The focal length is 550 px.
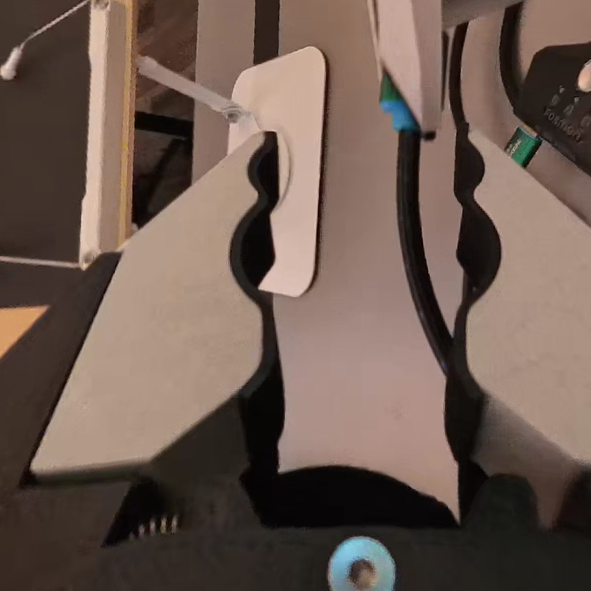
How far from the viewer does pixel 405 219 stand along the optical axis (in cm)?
18.7

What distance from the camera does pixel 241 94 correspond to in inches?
22.61

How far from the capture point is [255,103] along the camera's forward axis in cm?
55.1

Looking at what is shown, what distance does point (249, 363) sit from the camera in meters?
0.078

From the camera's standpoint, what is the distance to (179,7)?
238.0cm

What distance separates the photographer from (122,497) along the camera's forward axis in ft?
0.220

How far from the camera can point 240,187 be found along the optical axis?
0.109 meters

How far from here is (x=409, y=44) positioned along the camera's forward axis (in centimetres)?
13.9
